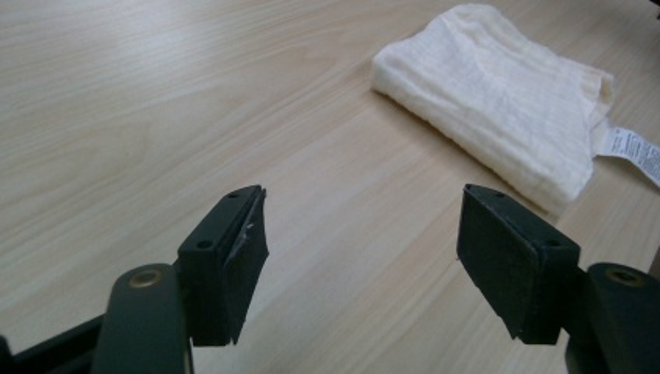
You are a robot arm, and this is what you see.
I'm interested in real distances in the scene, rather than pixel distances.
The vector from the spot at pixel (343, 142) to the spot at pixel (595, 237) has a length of 0.17 metres.
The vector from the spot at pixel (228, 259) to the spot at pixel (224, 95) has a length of 0.16 metres.
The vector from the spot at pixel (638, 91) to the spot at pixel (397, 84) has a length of 0.24 metres.
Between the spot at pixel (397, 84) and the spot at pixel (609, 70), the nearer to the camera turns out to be the spot at pixel (397, 84).
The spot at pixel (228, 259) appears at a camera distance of 0.07 metres.
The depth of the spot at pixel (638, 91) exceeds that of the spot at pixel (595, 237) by 0.09 metres.
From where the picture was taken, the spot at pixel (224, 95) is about 0.21 metres away.
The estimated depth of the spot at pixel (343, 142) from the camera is 0.21 metres.
